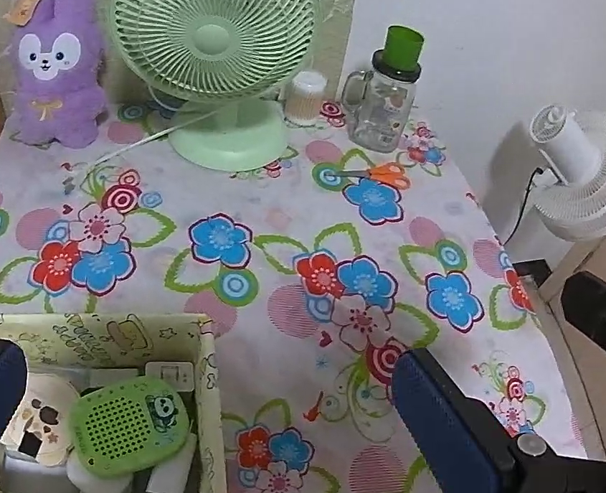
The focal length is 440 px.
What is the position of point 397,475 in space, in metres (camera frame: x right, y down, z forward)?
(0.099, 0.213, 0.372)

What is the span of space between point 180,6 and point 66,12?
0.771 ft

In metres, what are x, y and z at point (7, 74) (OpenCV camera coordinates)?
(-0.444, -0.266, 0.527)

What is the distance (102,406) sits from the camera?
30.1 cm

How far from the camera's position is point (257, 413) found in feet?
1.267

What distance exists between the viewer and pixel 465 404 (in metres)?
0.091

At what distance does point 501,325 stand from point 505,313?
20 mm

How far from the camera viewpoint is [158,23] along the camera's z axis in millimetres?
365

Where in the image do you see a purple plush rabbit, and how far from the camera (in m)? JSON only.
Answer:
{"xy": [57, 69], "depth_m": 0.471}

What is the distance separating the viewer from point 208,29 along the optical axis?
37.3cm

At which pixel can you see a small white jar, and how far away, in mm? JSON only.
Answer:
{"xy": [306, 97], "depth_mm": 635}

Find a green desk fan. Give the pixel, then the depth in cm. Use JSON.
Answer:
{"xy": [213, 33], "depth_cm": 37.8}

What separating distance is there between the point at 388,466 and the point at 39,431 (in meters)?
0.308

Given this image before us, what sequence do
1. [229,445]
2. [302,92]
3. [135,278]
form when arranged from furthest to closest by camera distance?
[302,92] > [135,278] > [229,445]

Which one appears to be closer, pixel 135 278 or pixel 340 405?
pixel 340 405

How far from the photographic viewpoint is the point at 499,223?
1198mm

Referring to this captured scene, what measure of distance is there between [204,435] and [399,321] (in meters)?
0.266

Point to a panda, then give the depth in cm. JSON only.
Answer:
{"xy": [130, 428], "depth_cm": 29.5}

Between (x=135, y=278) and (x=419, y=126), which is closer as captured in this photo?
(x=135, y=278)

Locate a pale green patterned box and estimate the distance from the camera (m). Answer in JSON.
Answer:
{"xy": [213, 406], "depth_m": 0.293}

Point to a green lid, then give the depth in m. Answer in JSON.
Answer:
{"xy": [404, 47], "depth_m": 0.537}

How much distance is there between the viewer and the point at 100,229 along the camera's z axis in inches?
18.74

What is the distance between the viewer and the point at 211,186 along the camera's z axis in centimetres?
55.5
